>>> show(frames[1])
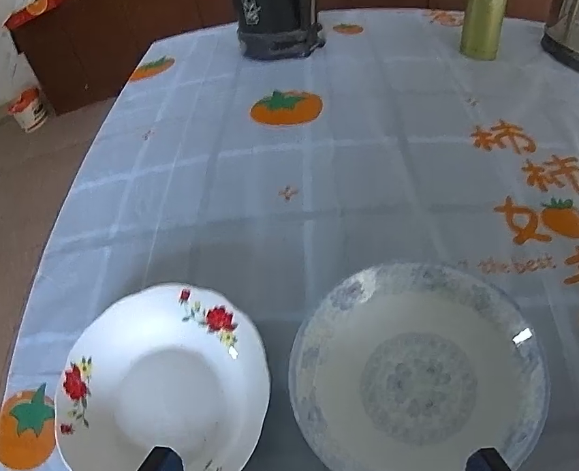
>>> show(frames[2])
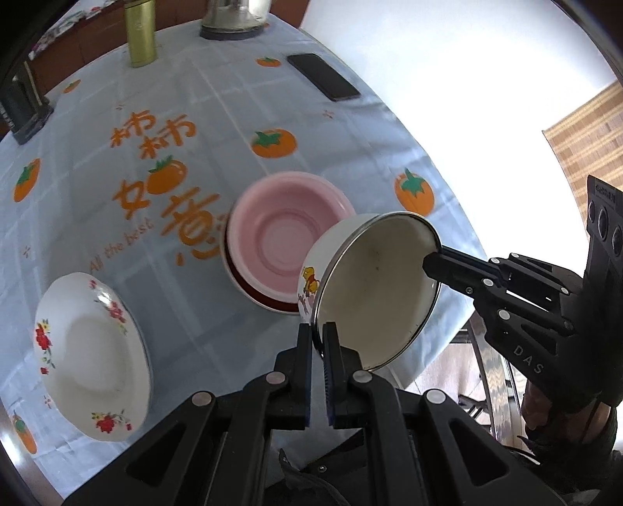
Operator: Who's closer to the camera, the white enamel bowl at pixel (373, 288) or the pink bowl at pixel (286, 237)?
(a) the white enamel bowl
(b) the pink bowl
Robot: (a) the white enamel bowl
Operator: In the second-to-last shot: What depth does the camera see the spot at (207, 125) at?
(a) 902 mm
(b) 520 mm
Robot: (b) 520 mm
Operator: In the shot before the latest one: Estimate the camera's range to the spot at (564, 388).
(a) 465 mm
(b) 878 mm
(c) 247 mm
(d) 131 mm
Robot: (c) 247 mm
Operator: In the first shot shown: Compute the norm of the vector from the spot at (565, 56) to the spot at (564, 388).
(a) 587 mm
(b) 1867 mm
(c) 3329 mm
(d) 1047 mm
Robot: (a) 587 mm
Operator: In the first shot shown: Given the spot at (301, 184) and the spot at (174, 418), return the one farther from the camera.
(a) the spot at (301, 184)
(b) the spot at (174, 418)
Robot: (a) the spot at (301, 184)
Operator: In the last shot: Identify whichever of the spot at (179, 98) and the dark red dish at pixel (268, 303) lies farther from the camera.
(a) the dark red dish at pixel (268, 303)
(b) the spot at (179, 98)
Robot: (b) the spot at (179, 98)
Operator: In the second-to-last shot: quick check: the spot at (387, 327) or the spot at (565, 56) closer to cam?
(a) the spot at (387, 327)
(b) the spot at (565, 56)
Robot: (a) the spot at (387, 327)
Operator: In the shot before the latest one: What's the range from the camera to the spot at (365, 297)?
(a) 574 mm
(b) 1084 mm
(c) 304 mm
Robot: (c) 304 mm
